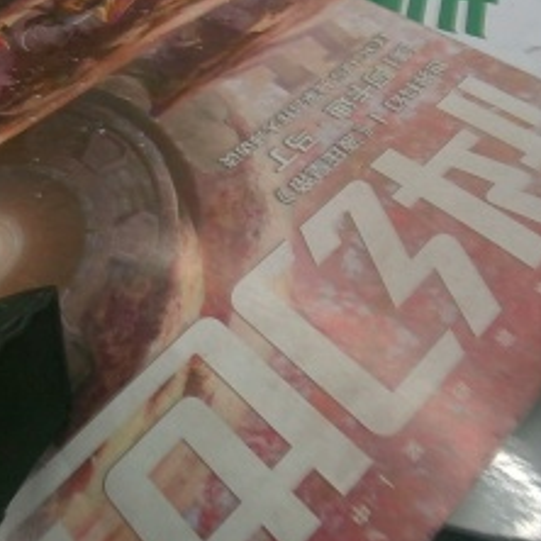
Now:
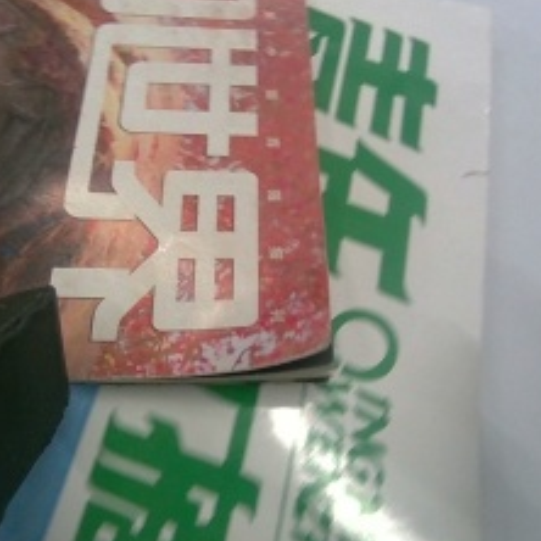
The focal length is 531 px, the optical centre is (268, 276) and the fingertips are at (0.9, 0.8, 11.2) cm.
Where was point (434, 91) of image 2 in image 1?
out of view
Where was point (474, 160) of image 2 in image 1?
[537, 35]
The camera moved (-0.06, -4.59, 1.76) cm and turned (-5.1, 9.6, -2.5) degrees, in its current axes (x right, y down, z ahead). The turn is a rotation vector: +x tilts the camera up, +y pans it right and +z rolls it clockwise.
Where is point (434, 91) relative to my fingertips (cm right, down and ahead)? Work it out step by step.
Match in image 1: out of view, so can't triangulate
Estimated depth ≈ 14.1 cm
Right of the camera = (x - centre x) · depth / focal length = (434 - 268) · 14.1 / 531 = 4.4 cm
Down from the camera = (y - centre y) · depth / focal length = (91 - 276) · 14.1 / 531 = -4.9 cm
Offset = (right, down, depth) - fingertips = (4.4, -4.9, 14.1) - (0.9, 0.8, 11.2) = (3.5, -5.7, 2.9) cm
Is that point where the fingertips would close? no
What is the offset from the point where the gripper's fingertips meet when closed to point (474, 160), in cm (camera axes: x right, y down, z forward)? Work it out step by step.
Match in image 1: (537, 35)
Lens distortion: small
Without the rotation = (537, 35) rotated by (5.1, -9.6, 2.5) degrees = (453, 5)
Parallax in y = 5 - 160 = -155 px
Pixels from centre = 5 - 276 = -271 px
Depth = (focal length · move down - pixels from centre · move ahead) / parallax = (531 · (-4.59) - (-271) · 1.76) / (-155) = (-2437.29 - (-476.96)) / (-155) = -1960.33 / (-155) = 12.6 cm
Right of the camera = (x - centre x) · depth / focal length = (474 - 268) · 12.6 / 531 = 4.9 cm
Down from the camera = (y - centre y) · depth / focal length = (160 - 276) · 12.6 / 531 = -2.8 cm
Offset = (right, down, depth) - fingertips = (4.9, -2.8, 12.6) - (0.9, 0.8, 11.2) = (4.0, -3.6, 1.4) cm
Is that point where the fingertips would close? no
